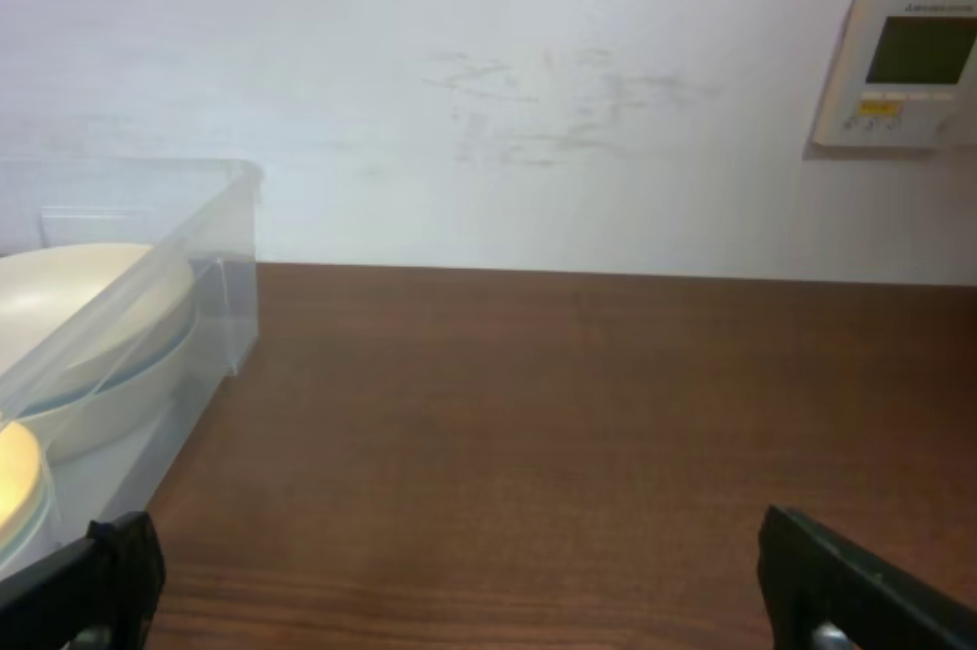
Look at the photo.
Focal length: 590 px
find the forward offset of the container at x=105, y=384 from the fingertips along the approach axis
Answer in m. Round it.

0.18 m.

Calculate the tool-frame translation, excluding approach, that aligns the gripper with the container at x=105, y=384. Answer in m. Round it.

0.17 m to the left, 0.08 m down.

